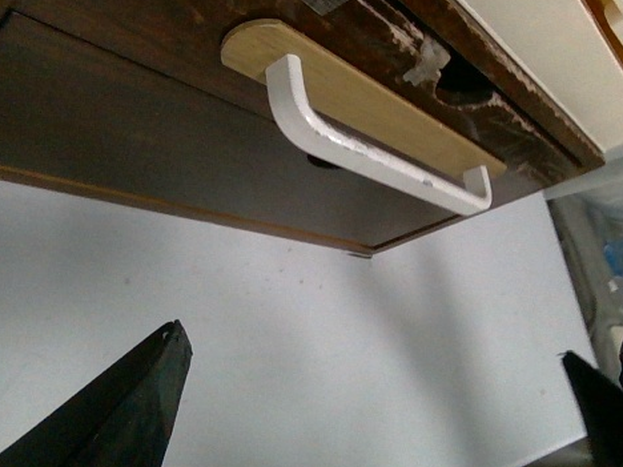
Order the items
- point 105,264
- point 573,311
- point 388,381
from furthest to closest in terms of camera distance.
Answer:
1. point 573,311
2. point 388,381
3. point 105,264

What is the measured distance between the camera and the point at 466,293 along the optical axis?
0.597m

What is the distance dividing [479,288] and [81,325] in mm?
469

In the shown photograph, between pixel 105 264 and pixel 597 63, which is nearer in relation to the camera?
pixel 597 63

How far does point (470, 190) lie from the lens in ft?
1.007

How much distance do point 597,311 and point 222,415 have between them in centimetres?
84.9

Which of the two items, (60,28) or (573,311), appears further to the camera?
(573,311)

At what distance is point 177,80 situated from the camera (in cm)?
20.4

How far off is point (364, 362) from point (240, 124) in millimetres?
259

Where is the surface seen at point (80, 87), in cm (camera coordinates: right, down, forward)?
(-8.6, -5.5, 20.2)

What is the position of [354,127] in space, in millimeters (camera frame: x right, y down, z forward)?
(20, -48, 238)

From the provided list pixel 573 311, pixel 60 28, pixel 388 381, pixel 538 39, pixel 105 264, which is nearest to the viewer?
pixel 60 28

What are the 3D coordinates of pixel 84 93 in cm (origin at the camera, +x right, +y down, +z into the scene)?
(-8.6, -5.3, 20.6)

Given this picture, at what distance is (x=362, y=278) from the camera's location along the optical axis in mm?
467

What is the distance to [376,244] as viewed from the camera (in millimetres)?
461

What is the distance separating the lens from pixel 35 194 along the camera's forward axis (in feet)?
0.930

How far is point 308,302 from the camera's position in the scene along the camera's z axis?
40.8 cm

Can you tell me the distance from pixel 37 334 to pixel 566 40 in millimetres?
280

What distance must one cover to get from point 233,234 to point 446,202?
16.0cm

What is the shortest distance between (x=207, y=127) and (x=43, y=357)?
0.139 meters

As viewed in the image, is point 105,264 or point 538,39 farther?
point 105,264

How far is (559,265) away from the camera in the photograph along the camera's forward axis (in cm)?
87.3

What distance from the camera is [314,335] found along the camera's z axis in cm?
40.2
